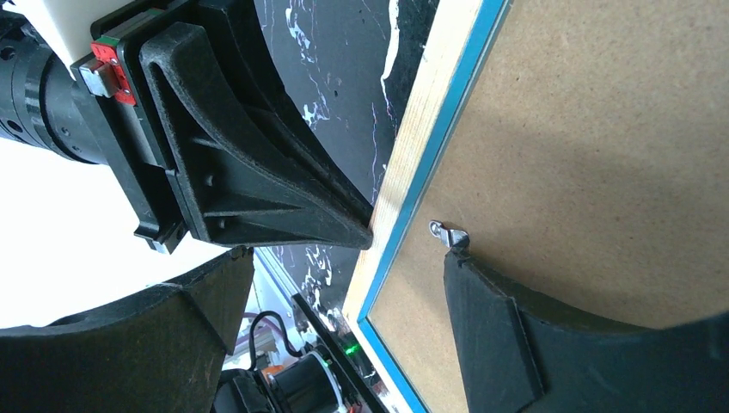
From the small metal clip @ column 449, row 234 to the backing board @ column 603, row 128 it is 70 mm.
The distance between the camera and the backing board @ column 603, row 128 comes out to 88 mm.
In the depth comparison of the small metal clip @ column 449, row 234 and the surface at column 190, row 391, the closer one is the surface at column 190, row 391.
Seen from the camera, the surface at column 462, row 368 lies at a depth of 122 mm.
